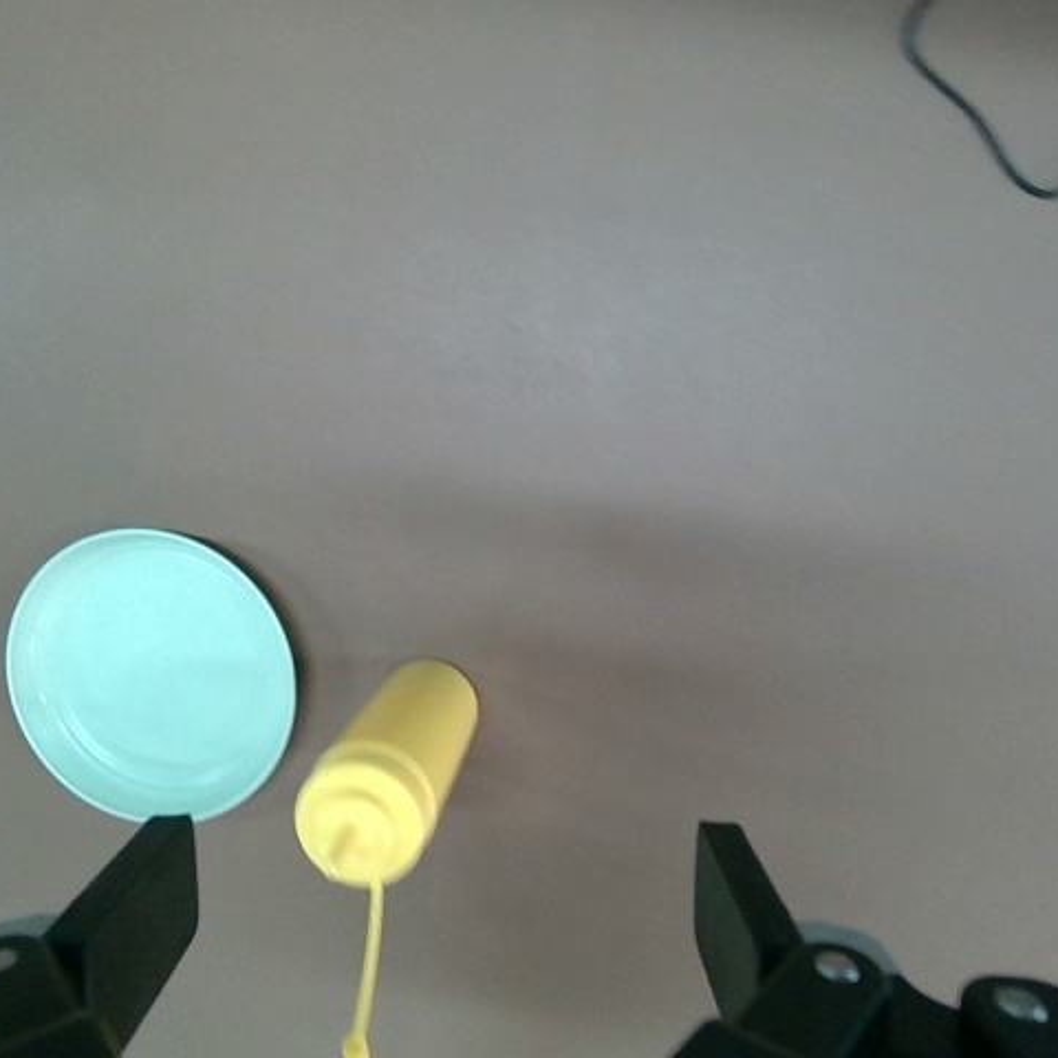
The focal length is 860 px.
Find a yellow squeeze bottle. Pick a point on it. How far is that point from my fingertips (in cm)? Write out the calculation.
Where the fingertips would meet: at (454, 843), depth ≈ 16.4 cm
Yellow squeeze bottle: at (386, 768), depth ≈ 39.4 cm
Ahead = object depth − fingertip depth = 39.4 − 16.4 = 23.0 cm
Right of the fingertips ≈ -4.6 cm
Down from the fingertips ≈ 4.9 cm
Straight-line distance = √(ahead² + right² + down²) = √(23.0² + (-4.6)² + 4.9²) = 24.0 cm
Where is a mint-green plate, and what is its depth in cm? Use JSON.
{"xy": [153, 673], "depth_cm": 56.8}
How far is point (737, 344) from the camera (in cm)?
50.4
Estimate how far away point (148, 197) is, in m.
0.532
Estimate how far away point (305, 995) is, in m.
0.597
